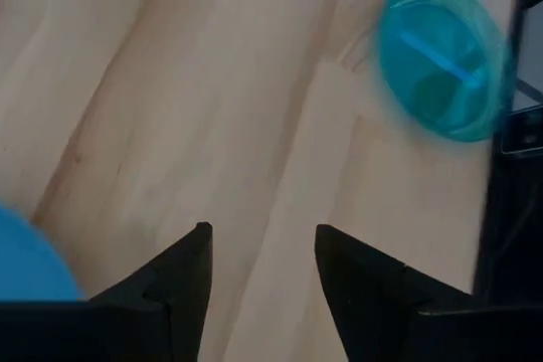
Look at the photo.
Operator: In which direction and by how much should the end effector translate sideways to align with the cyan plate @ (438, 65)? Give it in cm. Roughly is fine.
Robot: Around 17 cm to the right.
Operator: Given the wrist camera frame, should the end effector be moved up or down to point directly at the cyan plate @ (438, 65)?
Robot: That's a move up.
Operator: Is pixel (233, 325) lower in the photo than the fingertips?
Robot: Yes.
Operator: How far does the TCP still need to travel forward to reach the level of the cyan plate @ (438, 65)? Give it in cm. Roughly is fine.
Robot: Something like 22 cm.
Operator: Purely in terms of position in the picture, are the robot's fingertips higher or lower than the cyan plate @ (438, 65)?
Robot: In the picture, the robot's fingertips appear lower than the cyan plate @ (438, 65).
